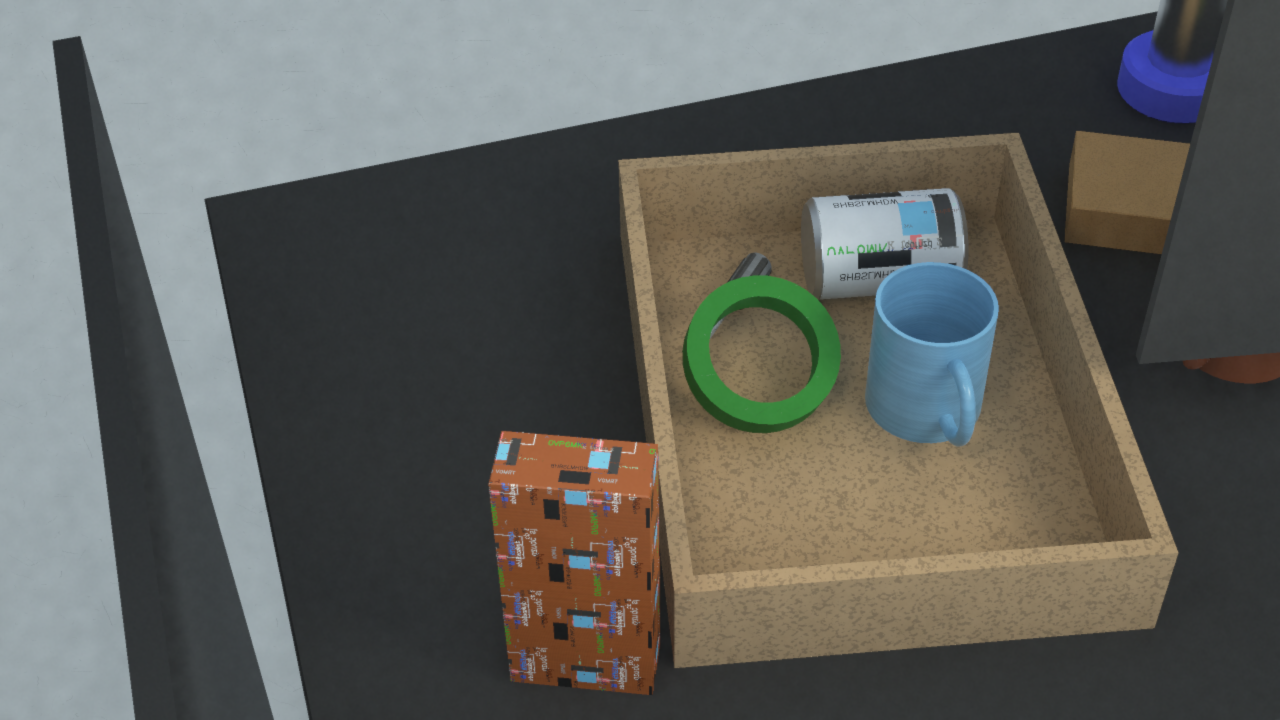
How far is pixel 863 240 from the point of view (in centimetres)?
127.9

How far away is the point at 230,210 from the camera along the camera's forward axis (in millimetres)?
1414

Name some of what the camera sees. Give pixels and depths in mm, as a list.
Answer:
- box (578, 560): 1008 mm
- mug (930, 373): 1182 mm

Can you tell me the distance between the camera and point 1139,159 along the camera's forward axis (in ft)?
4.552

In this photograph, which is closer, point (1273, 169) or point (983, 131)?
point (1273, 169)

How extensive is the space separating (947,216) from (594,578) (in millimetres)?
427

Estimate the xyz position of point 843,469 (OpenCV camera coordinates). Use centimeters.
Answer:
(13.7, 7.4, 121.4)

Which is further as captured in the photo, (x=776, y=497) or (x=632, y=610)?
(x=776, y=497)

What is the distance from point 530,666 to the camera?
1087 mm

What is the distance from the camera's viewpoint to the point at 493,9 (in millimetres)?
3179

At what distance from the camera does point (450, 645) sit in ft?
3.681

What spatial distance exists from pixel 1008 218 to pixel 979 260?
1.49 inches

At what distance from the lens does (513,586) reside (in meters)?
1.032

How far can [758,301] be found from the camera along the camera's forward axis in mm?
1252

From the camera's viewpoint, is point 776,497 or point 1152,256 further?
point 1152,256

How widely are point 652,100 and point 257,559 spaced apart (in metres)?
1.084

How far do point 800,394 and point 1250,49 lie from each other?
38.4cm

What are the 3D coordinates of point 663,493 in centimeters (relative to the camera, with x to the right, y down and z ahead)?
(1.4, 8.2, 110.8)
